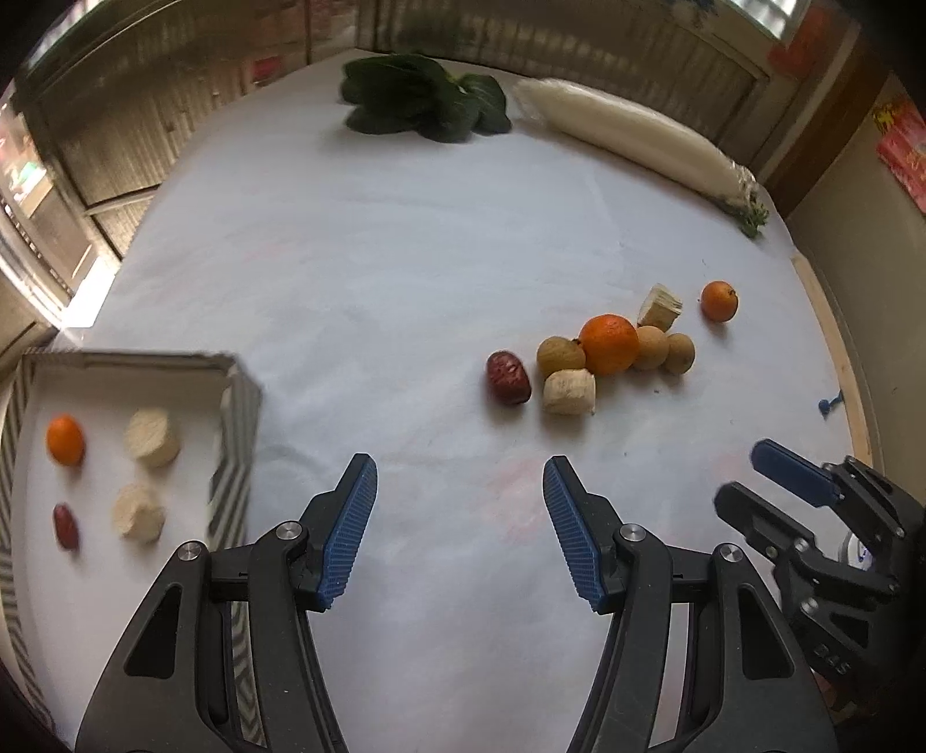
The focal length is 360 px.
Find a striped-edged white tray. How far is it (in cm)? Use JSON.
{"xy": [191, 375], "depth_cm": 14.0}
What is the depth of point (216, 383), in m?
0.14
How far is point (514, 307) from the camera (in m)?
0.20
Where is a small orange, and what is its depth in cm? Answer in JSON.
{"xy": [609, 341], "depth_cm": 17.2}
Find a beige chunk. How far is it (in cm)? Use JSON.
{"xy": [567, 390], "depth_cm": 16.2}
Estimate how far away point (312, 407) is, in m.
0.16
